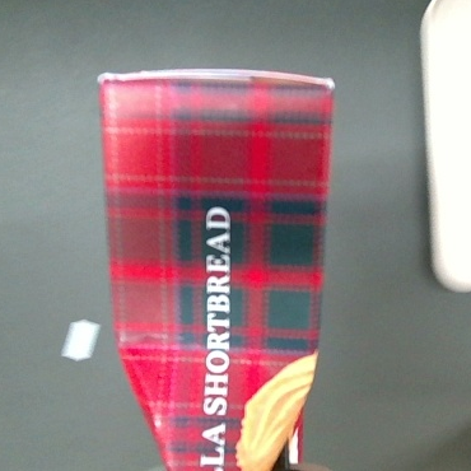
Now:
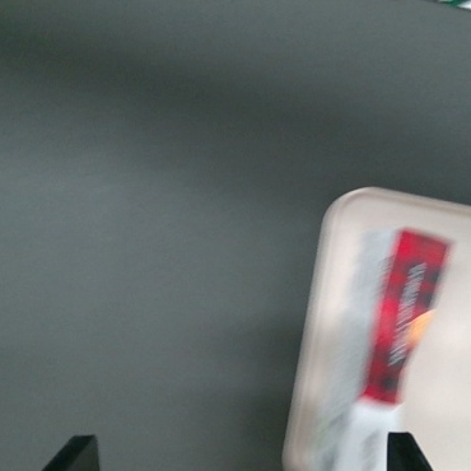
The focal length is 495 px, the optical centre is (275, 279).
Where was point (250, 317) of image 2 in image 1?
[370, 153]
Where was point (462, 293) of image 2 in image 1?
out of view
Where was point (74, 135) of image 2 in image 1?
[156, 26]
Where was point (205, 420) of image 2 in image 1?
[355, 259]
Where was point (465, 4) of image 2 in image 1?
out of view
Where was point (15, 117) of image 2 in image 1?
[98, 28]
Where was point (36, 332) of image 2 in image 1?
hidden
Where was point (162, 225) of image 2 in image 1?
hidden
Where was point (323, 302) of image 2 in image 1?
[436, 116]
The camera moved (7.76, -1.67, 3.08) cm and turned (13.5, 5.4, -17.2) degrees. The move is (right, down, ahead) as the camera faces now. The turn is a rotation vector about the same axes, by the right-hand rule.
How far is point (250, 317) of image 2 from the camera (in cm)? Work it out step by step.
Same point in image 1: (370, 153)
Lens distortion: small
Without the rotation = (370, 153) rotated by (-13.5, -5.4, 17.2) degrees = (336, 297)
Shift in x = 336 - 250 = 86 px
Pixels from centre = 336 - 275 = 61 px
Depth = (focal length · move right - pixels from centre · move ahead) / shift = (495 · 7.76 - 61 · 3.08) / 86 = (3841.2 - 187.88) / 86 = 3653.32 / 86 = 42.5 cm
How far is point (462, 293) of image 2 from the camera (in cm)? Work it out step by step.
Same point in image 1: out of view, so can't triangulate
Estimated depth ≈ 44.3 cm
